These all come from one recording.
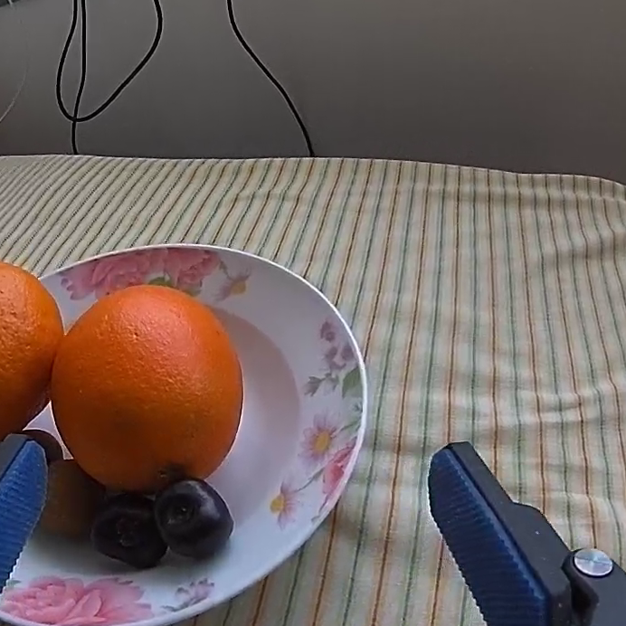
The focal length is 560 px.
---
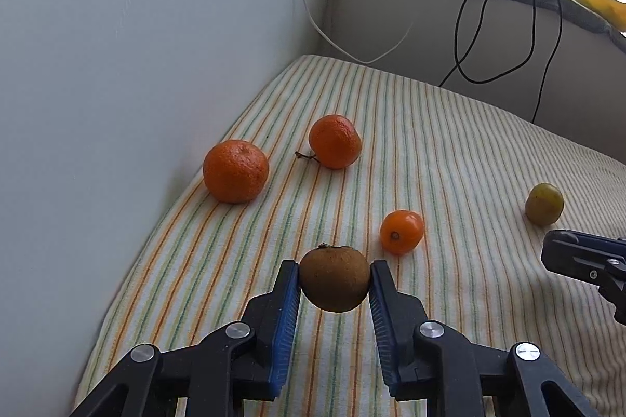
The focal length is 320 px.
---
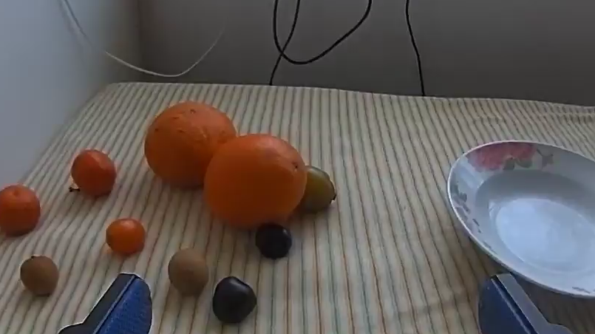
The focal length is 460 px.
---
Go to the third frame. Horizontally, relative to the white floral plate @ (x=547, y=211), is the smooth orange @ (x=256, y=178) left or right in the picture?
Left
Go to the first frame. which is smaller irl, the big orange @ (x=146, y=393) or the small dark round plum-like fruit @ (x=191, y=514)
The small dark round plum-like fruit
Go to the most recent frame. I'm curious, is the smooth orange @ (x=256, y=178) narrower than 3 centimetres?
Nope
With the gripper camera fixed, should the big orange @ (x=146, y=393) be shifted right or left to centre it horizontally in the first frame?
Right
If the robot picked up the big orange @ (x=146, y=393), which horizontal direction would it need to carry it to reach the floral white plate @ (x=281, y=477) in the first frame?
Right
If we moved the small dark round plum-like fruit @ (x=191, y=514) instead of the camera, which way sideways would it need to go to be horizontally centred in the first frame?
Right
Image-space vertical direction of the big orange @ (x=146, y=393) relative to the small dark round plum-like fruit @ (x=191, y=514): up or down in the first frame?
Up
